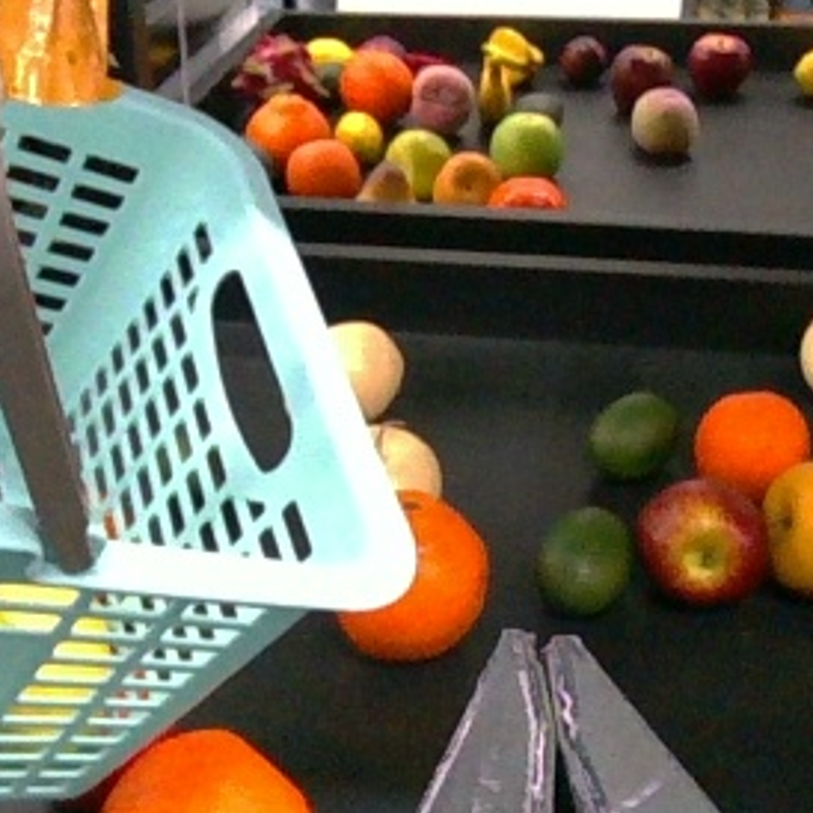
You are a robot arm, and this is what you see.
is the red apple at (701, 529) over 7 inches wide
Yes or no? No.
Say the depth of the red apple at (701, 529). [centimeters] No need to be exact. Around 73 centimeters.
